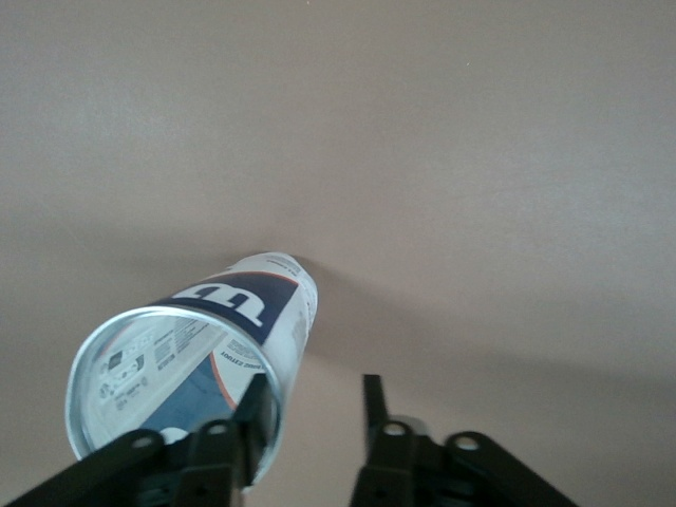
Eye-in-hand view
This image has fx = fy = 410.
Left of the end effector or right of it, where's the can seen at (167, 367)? Left, that's it.
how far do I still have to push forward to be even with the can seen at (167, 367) About 43mm.
